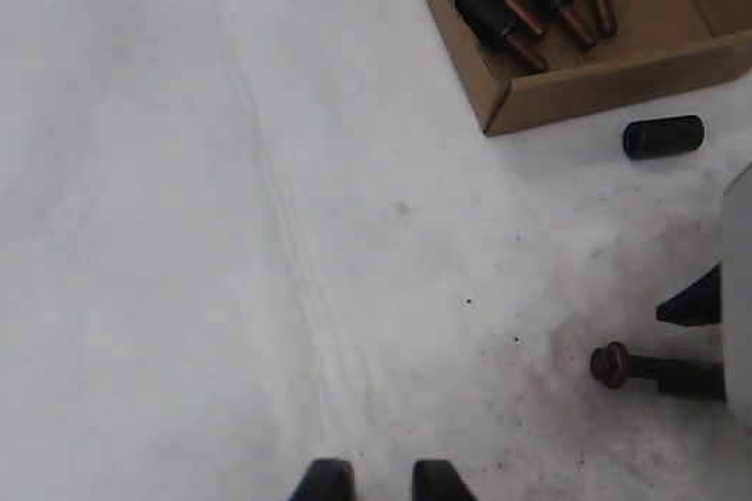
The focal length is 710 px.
<question>Sweeping your eyes across from the right edge, would the short black cylindrical sleeve at [664, 137] be seen before or after the midpoint?</question>
<answer>Before</answer>
<question>Say the brown cardboard box at [597, 89] is blown rightward. Does it drift toward the edge or the middle of the image?</question>
<answer>The edge</answer>
